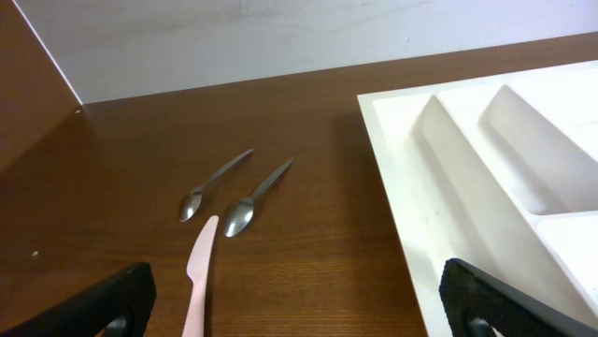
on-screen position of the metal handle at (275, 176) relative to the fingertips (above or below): above
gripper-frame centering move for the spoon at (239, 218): left by 6cm and down by 12cm
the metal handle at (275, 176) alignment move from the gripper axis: left by 3cm and down by 10cm
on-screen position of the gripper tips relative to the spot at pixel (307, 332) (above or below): above
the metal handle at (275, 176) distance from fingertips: 28cm
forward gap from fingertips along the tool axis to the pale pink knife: 15cm
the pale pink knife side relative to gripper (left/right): left
